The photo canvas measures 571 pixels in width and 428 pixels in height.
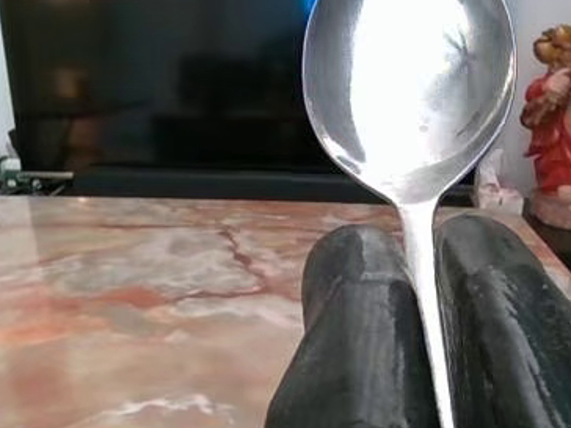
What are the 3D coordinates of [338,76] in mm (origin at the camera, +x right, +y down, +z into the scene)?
(10, -26, 122)

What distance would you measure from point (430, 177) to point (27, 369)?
1.212 ft

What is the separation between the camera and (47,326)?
1.553 ft

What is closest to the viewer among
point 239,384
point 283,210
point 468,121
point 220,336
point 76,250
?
point 468,121

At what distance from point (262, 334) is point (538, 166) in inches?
39.11

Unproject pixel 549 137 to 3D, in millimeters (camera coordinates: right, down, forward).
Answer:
(529, -153, 1235)

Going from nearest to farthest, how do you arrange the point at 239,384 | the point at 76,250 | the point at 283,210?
the point at 239,384, the point at 76,250, the point at 283,210

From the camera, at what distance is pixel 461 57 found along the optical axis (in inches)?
4.65

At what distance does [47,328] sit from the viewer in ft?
1.543

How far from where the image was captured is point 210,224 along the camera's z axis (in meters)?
0.735

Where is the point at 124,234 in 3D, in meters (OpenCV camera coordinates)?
(-0.174, 0.024, 0.703)

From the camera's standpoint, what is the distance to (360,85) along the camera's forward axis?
0.397 feet

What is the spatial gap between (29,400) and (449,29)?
346mm

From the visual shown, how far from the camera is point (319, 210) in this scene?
0.795 metres

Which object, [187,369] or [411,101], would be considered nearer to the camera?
[411,101]

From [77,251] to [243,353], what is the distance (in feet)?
0.943

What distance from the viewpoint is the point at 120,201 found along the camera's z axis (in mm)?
863

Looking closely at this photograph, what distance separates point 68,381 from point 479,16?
35.4 cm

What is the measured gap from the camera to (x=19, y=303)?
517 mm

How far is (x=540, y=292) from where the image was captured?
2.79 inches

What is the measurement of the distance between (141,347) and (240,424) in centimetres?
12.3

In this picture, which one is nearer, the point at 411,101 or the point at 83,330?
the point at 411,101
